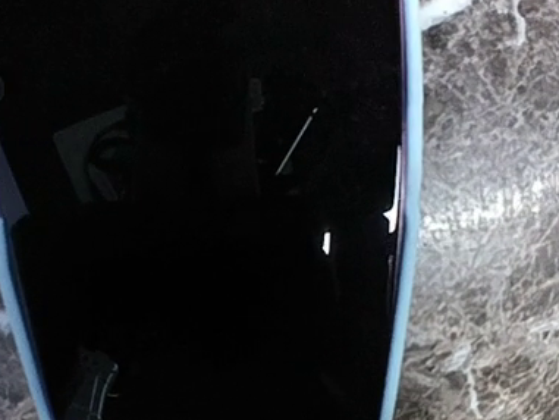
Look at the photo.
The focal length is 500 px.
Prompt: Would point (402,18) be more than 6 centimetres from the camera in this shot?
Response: yep

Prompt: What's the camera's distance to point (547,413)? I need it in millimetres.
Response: It's roughly 125 millimetres from the lens.

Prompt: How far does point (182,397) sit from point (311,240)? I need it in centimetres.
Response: Around 4.2 centimetres, point to point.

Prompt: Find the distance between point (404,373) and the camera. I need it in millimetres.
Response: Roughly 112 millimetres.

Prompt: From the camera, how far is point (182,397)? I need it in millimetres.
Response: Estimated at 96 millimetres.

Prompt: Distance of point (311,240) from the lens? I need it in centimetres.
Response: Its depth is about 9.0 centimetres.

